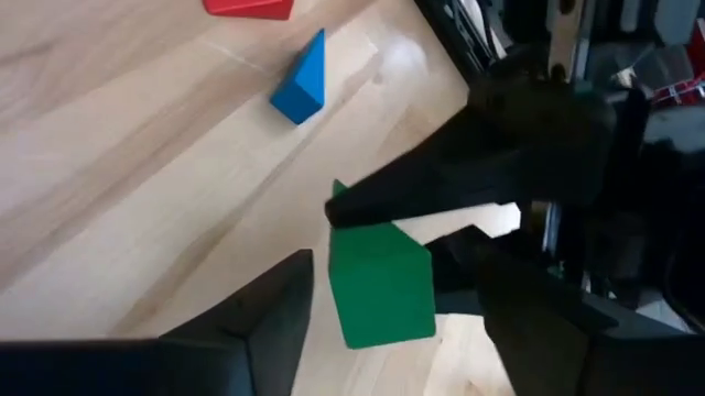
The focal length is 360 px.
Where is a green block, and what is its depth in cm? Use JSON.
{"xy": [380, 275], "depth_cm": 9.6}
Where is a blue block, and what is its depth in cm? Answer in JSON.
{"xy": [300, 95], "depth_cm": 22.7}
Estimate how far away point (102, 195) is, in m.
0.162
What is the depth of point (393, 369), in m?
0.256
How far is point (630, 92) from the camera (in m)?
0.112
